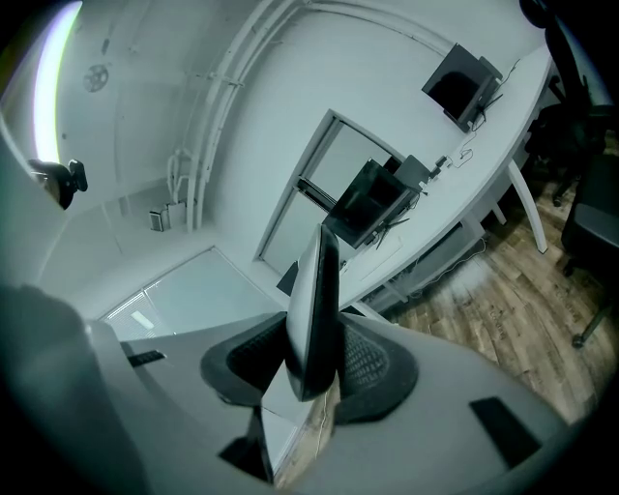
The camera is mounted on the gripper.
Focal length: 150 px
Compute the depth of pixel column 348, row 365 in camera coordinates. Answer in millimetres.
The depth is 75mm.
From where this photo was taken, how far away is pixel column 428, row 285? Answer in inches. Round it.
Roughly 46in from the viewpoint.
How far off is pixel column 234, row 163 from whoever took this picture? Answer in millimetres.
1530mm from the camera.
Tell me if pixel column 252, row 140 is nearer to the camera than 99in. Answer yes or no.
Yes
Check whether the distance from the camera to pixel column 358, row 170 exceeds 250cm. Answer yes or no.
No
